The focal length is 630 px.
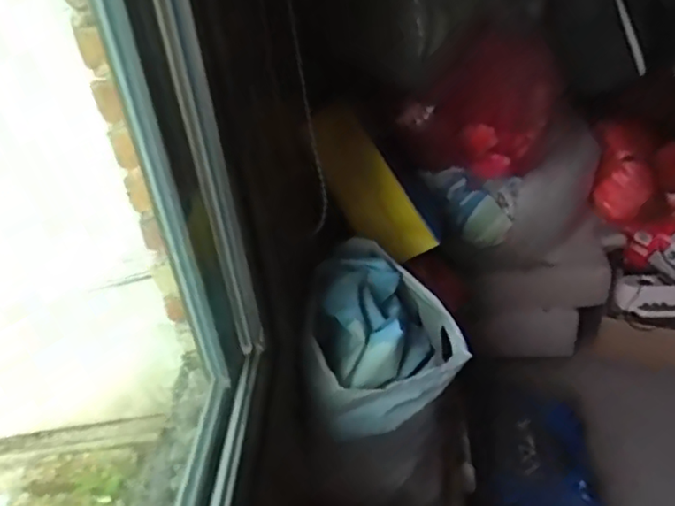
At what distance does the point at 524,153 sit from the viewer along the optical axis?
4.618ft

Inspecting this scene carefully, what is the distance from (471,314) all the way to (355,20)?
790mm

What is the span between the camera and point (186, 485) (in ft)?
1.945

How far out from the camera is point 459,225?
4.755 ft

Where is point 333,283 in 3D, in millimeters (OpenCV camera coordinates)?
(-5, 47, 976)

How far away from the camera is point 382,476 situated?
1.092m

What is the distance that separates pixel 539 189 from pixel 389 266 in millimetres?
641

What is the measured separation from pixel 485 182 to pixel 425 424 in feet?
1.837

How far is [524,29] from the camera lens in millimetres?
1415

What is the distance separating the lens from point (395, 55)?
131.4 cm

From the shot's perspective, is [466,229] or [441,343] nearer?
[441,343]

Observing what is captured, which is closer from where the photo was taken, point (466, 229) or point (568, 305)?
point (466, 229)

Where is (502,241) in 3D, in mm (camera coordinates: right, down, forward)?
(378, -25, 1445)

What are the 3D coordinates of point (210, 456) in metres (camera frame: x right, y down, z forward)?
(-0.127, 0.202, 0.626)

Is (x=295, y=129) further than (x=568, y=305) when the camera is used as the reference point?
No

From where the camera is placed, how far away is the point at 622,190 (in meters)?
1.497

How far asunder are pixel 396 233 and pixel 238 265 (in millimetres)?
567

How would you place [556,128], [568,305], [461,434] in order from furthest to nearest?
[568,305] → [556,128] → [461,434]

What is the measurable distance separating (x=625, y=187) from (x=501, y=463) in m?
0.713

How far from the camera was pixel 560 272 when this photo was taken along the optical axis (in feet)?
5.051

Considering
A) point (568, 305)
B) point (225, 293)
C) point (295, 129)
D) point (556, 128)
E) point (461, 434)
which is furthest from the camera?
point (568, 305)

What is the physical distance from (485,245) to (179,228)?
99.3cm

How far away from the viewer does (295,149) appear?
2.737 feet
